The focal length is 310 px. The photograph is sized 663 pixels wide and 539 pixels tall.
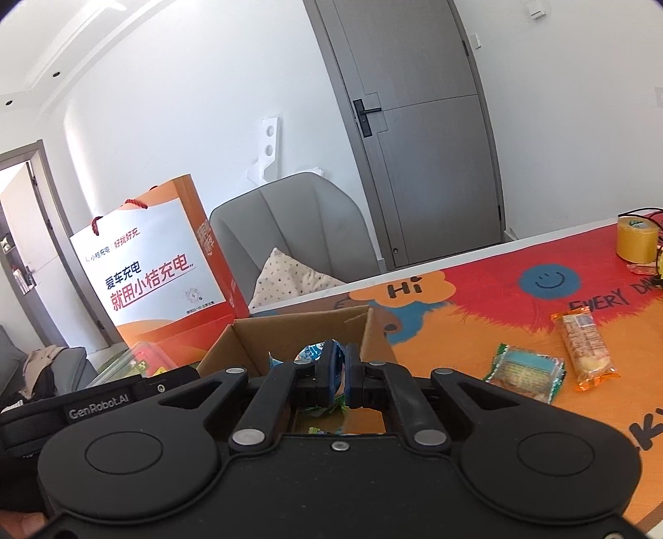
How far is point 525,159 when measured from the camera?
1293mm

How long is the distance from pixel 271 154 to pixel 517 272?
1600 millimetres

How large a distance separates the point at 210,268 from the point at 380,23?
177.4 centimetres

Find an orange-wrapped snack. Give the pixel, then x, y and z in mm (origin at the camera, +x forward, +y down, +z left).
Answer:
[586,346], at (219, 69, -233)

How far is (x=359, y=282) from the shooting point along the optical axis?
51.7 centimetres

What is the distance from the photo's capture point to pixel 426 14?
129.1 centimetres

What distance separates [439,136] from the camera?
5.394ft

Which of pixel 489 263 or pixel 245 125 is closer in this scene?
pixel 489 263

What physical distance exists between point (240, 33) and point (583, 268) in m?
2.023

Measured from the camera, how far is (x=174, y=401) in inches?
2.72

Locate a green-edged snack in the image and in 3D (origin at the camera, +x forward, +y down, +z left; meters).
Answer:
[526, 371], at (0.233, 0.088, -0.168)

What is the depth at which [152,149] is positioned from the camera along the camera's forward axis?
1.716 meters

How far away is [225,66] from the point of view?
1.486 m

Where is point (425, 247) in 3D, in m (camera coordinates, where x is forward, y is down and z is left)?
(1.970, -0.171, -0.554)

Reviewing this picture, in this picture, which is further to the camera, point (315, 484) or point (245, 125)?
point (245, 125)

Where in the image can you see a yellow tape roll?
[636,240]

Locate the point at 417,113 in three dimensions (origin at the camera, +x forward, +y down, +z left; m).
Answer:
(1.596, -0.929, -0.450)

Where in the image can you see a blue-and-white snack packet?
(311, 353)

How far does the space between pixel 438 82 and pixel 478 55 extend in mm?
308

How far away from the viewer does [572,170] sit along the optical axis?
0.912 m

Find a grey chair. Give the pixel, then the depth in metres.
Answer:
[289, 231], 0.923 metres

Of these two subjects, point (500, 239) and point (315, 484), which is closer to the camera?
point (315, 484)
